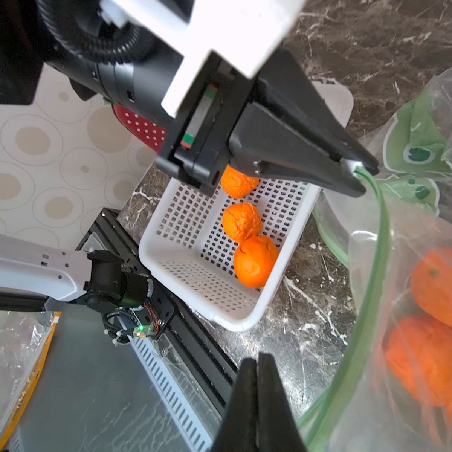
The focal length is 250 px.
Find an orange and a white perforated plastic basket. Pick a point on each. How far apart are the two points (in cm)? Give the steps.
Orange: pixel (257, 253), depth ≈ 36.7 cm
White perforated plastic basket: pixel (187, 250), depth ≈ 49.3 cm
Difference in the image plane ≈ 13.7 cm
Depth difference = 49.3 - 36.7 = 12.6 cm
Straight-line distance = sqrt(difference in the image plane^2 + depth difference^2) = sqrt(13.7^2 + 12.6^2) = 18.6 cm
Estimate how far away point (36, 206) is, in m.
0.603
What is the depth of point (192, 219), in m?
0.488
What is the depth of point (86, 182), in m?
0.655
